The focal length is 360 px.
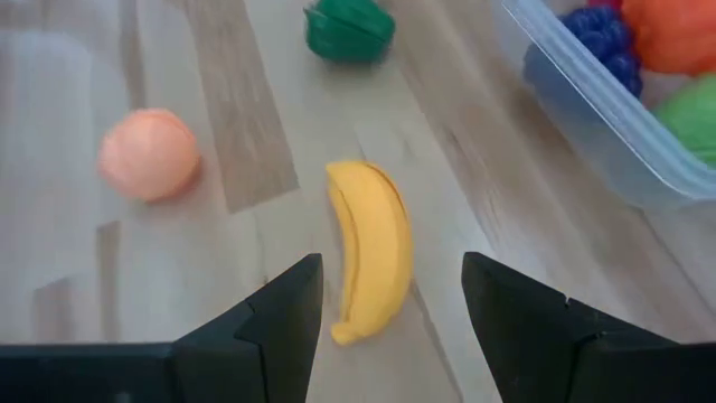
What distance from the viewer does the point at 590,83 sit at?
0.146 meters

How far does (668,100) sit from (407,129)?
0.419ft

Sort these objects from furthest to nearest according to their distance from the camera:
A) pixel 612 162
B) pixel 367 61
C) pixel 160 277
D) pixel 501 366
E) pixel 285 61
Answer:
pixel 285 61
pixel 367 61
pixel 160 277
pixel 612 162
pixel 501 366

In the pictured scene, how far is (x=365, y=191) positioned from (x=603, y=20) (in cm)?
14.2

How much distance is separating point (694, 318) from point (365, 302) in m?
0.152

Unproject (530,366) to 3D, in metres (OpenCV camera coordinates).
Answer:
(0.034, 0.032, 0.071)

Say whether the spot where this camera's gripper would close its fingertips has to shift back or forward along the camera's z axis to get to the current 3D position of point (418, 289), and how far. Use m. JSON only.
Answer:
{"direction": "forward", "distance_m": 0.080}

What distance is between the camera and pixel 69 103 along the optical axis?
10.96 inches

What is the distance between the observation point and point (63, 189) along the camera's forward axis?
0.248 meters

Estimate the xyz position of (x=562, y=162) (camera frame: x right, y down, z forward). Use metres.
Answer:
(0.114, -0.023, 0.203)

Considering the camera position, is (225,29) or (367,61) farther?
(225,29)

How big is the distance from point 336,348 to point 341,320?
2.2 centimetres

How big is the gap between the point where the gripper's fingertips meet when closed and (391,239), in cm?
6.1

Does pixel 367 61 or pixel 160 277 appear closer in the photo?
pixel 160 277

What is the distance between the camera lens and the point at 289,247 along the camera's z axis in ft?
0.682

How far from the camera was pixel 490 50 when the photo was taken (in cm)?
23.8

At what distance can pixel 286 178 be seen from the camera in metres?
0.225

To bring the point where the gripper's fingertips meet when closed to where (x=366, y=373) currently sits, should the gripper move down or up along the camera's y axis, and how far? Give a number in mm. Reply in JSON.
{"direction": "down", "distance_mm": 65}

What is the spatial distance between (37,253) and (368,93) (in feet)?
0.782

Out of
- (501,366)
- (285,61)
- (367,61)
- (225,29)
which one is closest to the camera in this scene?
(501,366)

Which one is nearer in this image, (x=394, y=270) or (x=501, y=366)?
(x=501, y=366)

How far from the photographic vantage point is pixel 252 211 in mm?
220

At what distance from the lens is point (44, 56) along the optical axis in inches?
11.94

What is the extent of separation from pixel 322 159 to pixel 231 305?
0.100m

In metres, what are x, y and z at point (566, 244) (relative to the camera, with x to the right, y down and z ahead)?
(0.107, 0.021, 0.186)

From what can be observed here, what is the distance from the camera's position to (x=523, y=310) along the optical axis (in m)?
0.072

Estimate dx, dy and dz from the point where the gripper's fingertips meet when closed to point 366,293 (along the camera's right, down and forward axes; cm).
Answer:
(-0.7, 2.2, 5.4)
